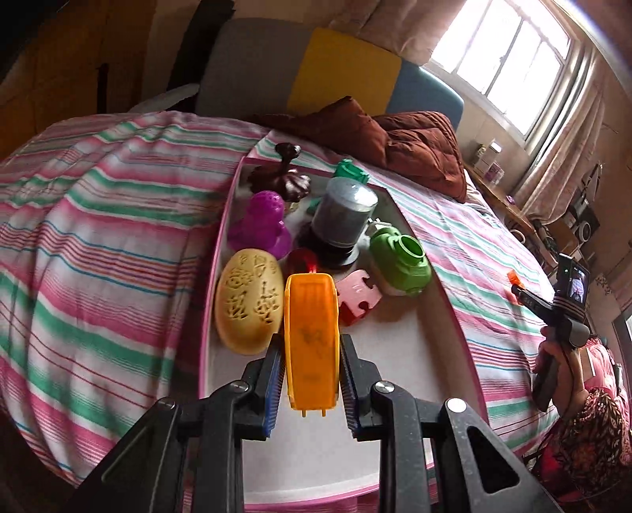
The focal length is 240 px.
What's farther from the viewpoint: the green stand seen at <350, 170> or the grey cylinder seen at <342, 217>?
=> The green stand
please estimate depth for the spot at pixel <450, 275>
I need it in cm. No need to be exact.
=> 28 centimeters
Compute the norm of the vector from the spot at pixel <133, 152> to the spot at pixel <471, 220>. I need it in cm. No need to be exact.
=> 67 centimeters
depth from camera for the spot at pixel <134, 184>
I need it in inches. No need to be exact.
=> 8 inches
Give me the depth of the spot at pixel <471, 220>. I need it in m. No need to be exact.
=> 0.47 meters
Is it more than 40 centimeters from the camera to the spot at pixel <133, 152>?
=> No
